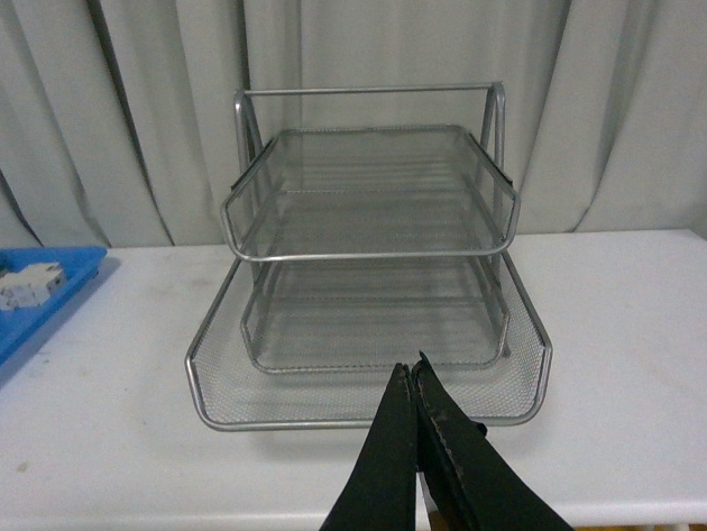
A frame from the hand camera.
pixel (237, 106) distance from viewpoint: 19.5 inches
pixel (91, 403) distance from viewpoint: 18.1 inches
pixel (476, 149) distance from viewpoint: 22.0 inches
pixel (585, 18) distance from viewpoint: 22.2 inches
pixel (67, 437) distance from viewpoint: 16.7 inches
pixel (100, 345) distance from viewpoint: 21.3 inches
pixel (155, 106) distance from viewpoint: 24.4 inches
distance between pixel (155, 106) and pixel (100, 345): 13.0 inches
